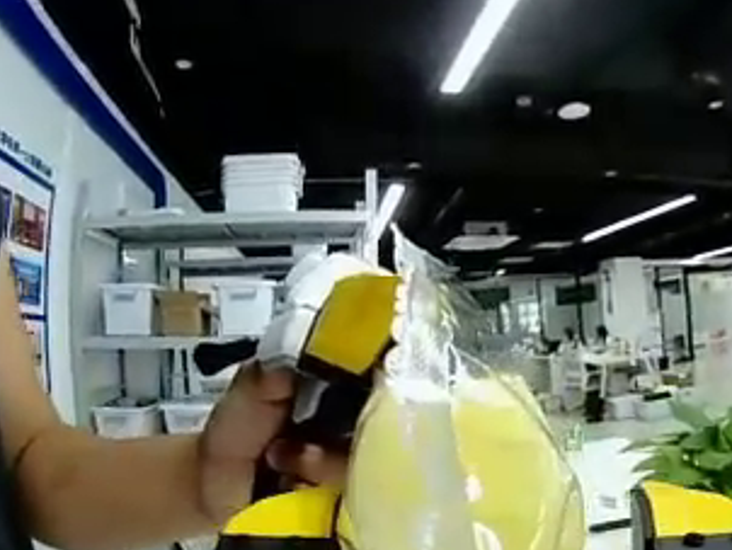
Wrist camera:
Report the depth value at the spot at [168, 488].
[1] 0.28 m
[2] 0.17 m
Answer:
1
The spot at [413, 100]: less than 2 m from camera?
[1] Yes
[2] No
Answer:
2
Find the distance between the spot at [275, 207] and the camera.
[1] 2.60 m
[2] 1.38 m
Answer:
1
Which is at less depth: the spot at [410, 37] or the spot at [621, 526]?
[1] the spot at [410, 37]
[2] the spot at [621, 526]
Answer:
2
